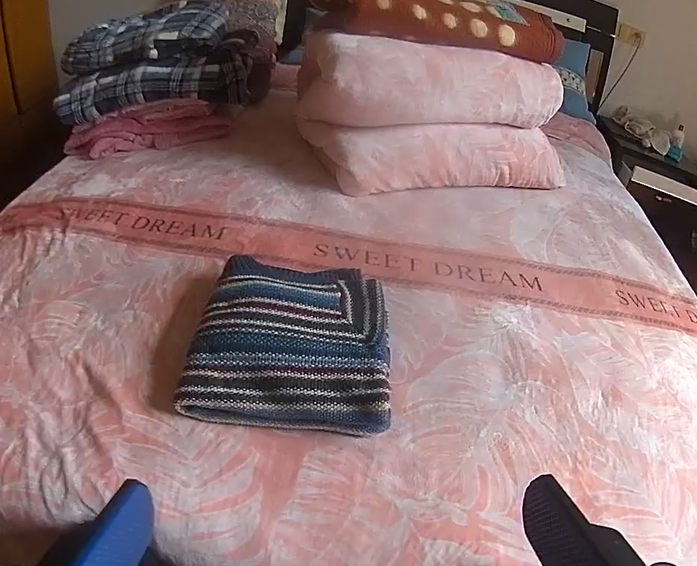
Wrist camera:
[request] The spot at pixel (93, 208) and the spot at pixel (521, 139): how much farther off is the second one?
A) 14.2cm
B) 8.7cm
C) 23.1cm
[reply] A) 14.2cm
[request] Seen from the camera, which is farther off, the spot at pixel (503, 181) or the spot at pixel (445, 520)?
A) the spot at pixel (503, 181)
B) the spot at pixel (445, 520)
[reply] A) the spot at pixel (503, 181)
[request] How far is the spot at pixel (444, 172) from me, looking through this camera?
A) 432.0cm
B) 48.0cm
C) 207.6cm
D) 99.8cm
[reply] D) 99.8cm
